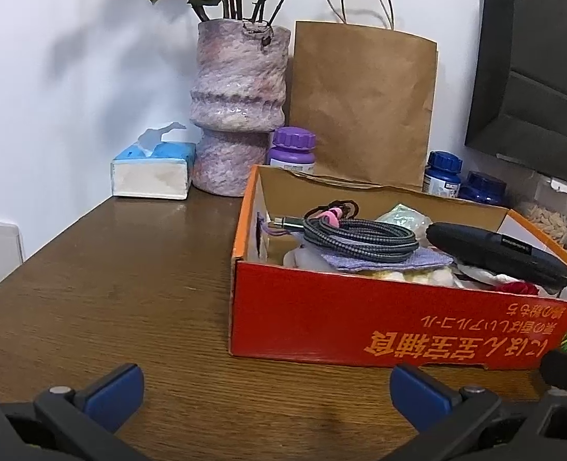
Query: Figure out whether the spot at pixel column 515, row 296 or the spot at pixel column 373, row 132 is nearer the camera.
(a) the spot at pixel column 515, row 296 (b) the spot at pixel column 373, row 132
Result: (a)
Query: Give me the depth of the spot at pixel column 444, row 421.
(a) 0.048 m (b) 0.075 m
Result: (b)
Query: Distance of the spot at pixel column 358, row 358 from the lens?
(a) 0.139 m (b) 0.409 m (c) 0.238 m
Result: (c)
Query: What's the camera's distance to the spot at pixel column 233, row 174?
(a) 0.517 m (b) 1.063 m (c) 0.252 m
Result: (a)
